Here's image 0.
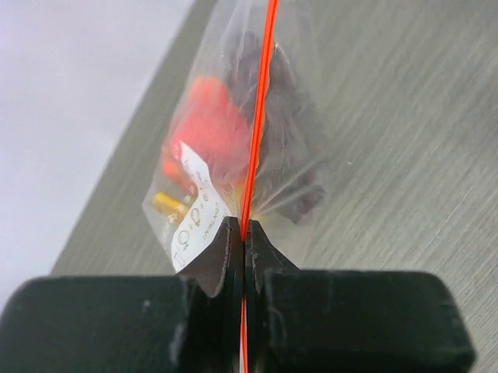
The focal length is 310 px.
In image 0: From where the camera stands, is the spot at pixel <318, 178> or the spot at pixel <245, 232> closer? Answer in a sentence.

The spot at pixel <245, 232> is the nearer one.

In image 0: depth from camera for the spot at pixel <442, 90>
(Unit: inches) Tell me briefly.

About 11.1 inches from the camera.

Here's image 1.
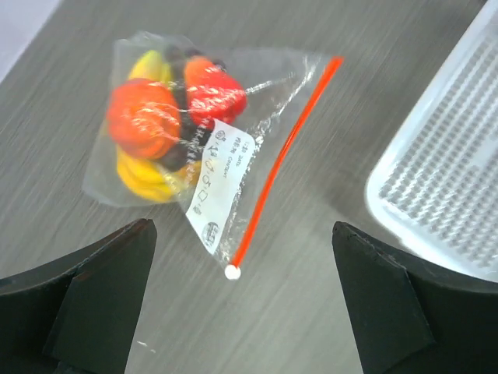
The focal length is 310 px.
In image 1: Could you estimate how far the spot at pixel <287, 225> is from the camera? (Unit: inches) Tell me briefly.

Somewhere near 15.9 inches.

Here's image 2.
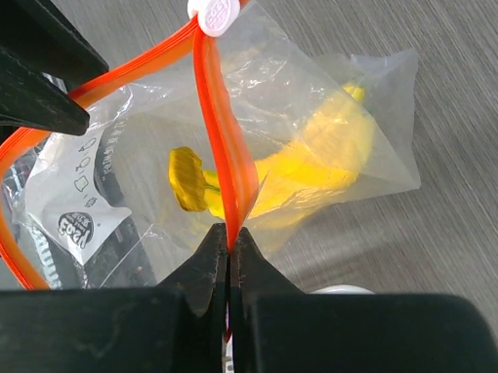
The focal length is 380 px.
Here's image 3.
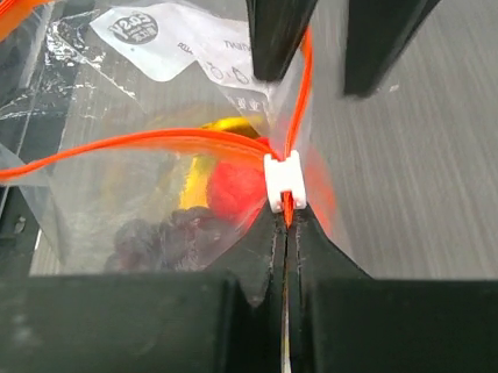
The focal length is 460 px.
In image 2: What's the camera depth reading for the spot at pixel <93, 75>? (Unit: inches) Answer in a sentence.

The camera is 6.4 inches from the spot at pixel <93, 75>.

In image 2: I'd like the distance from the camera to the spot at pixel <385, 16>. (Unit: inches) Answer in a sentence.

It's 13.5 inches away.

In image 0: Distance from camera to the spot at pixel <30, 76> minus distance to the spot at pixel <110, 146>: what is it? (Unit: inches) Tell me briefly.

-5.0 inches, approximately.

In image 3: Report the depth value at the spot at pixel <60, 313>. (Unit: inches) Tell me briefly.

Estimated at 1.4 inches.

